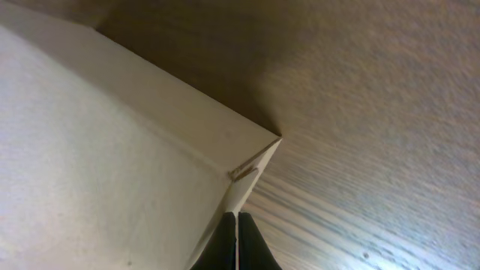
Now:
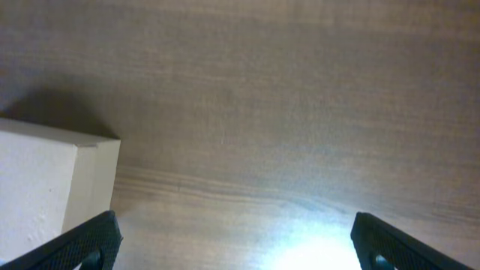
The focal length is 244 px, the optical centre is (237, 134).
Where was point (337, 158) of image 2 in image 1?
out of view
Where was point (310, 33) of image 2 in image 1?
out of view
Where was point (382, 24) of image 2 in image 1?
out of view
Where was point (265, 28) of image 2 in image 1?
out of view
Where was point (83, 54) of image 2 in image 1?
out of view
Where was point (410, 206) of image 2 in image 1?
out of view
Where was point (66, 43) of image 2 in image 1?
out of view
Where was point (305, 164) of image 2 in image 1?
out of view
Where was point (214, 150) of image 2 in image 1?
out of view
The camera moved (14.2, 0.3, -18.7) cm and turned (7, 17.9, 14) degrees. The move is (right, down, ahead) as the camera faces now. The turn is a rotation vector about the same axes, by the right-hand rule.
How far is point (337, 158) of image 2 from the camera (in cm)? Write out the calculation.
Match in image 1: out of view, so can't triangulate
Estimated depth ≈ 36.1 cm
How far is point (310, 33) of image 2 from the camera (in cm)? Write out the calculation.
Match in image 1: out of view, so can't triangulate
Estimated depth ≈ 35.7 cm
